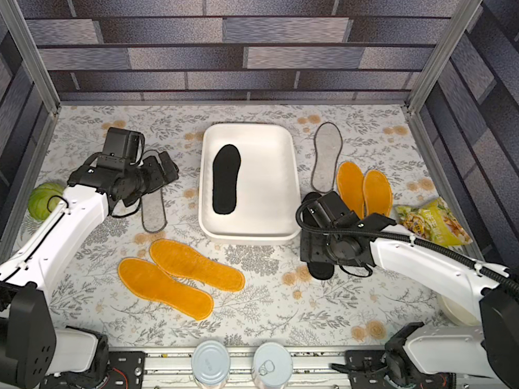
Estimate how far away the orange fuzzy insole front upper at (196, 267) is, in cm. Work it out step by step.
Physical span ≈ 23.8 cm
Edges: (150, 249), (243, 285)
Apparent span = √((243 − 150)² + (285 − 249)²) = 100 px
Focal length ≈ 380 px
Depth = focal length × physical span ÷ apparent span = 380 × 23.8 ÷ 100 = 90.4 cm
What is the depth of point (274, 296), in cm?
85.3
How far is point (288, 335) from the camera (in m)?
0.802
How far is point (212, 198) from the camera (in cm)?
99.5
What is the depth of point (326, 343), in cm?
79.3
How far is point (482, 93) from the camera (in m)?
0.956
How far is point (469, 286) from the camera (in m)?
0.470
